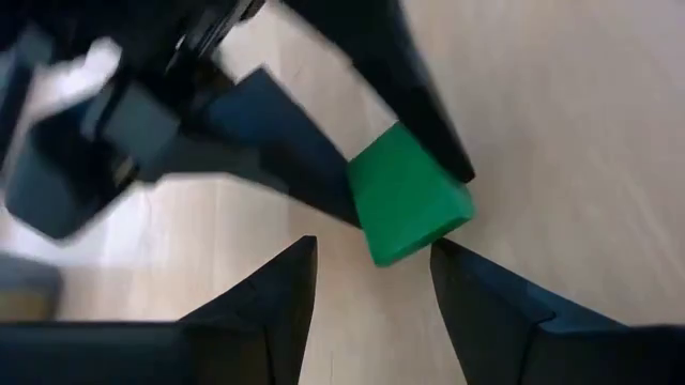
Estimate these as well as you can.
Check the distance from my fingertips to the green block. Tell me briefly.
23 mm in a straight line.
